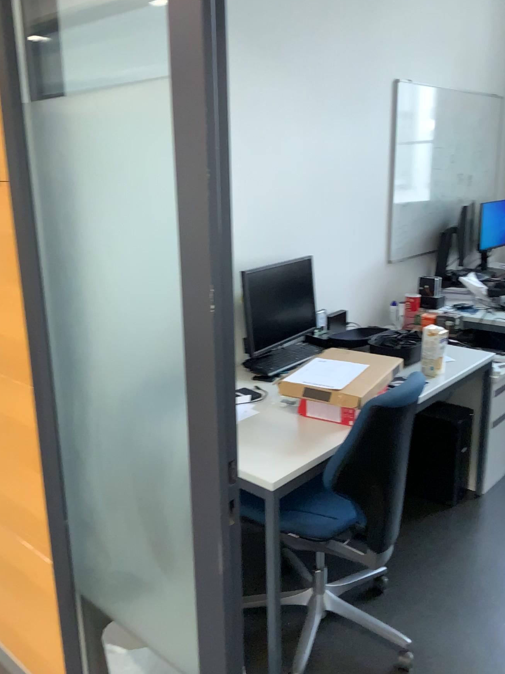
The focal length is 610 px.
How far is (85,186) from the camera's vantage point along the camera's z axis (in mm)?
1232

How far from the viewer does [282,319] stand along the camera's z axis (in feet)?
8.92

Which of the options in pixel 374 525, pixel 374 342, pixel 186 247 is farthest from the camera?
pixel 374 342

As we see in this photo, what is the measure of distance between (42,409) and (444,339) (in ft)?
7.66

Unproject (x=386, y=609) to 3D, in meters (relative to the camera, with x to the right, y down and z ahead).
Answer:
(0.49, 1.00, 2.29)

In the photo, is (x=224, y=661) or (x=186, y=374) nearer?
(x=186, y=374)

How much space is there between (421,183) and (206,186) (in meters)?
3.09

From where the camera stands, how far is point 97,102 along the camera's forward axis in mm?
1205

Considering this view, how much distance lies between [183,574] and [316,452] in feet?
2.51

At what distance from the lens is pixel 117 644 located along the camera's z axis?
1.76m

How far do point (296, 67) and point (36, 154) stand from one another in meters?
1.77

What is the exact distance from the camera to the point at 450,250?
4022mm

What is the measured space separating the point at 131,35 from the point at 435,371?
1.58 meters

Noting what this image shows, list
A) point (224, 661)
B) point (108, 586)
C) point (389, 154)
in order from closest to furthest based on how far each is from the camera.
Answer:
point (224, 661) < point (108, 586) < point (389, 154)

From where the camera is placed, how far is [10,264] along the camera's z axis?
1614 millimetres

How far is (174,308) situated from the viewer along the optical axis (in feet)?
3.44

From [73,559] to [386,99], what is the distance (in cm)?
287

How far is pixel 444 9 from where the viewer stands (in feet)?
11.9

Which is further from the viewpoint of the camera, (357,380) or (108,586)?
(357,380)

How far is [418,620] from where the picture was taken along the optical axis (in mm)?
2230

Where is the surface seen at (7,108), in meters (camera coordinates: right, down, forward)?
(-0.53, -0.50, 1.32)

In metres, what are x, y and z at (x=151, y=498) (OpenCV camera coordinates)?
(-0.20, 0.33, 1.25)

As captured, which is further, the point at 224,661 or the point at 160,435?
the point at 224,661
